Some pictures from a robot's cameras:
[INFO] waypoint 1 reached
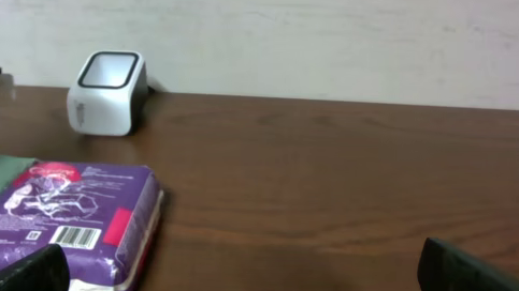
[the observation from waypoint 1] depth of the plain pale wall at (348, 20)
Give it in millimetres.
525 mm
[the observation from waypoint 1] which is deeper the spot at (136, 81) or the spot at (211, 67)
the spot at (211, 67)
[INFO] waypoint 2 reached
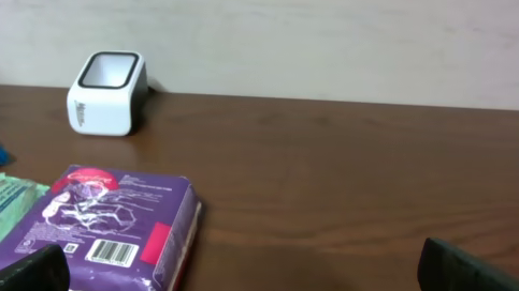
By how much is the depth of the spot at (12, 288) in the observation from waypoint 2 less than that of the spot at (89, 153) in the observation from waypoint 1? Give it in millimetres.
362 mm
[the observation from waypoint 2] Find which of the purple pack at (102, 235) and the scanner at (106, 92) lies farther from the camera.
the scanner
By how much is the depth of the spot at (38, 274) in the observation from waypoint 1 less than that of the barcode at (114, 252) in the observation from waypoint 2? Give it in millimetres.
152 mm
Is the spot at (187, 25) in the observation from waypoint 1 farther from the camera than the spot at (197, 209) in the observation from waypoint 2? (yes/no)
yes
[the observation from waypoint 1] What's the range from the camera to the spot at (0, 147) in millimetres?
436 mm
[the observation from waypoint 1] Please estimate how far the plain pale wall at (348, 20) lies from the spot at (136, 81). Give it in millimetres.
321 mm
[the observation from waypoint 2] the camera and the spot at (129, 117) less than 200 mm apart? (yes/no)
no
